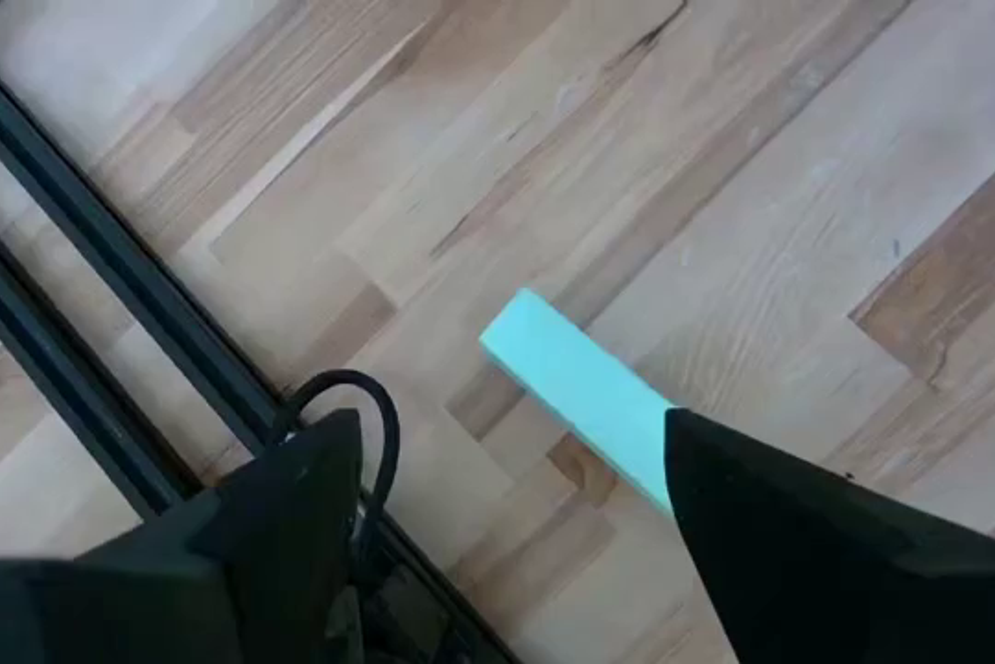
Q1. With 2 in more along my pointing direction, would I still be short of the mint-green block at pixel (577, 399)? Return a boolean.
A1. True

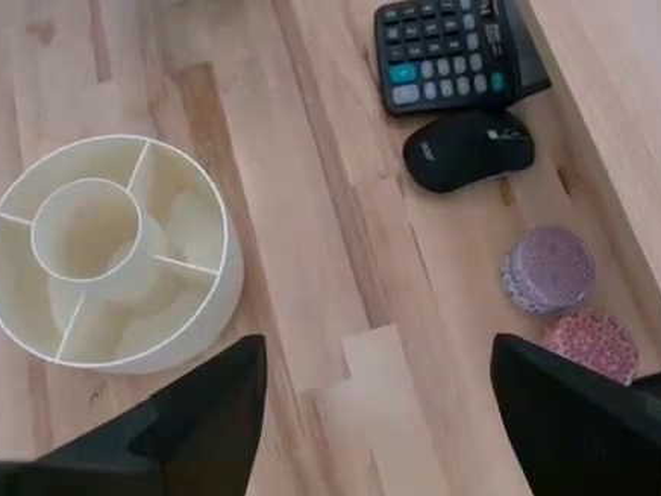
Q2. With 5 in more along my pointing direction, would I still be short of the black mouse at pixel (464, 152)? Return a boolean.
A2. True

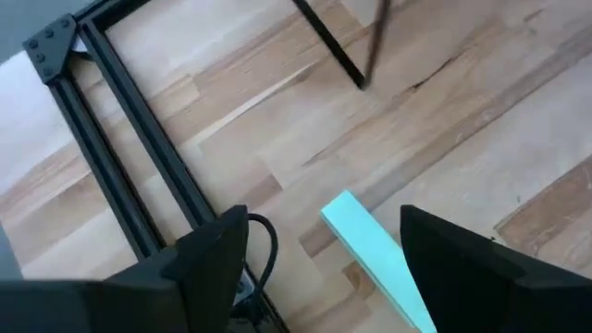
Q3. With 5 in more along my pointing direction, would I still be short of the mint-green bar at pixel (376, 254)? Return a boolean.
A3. False

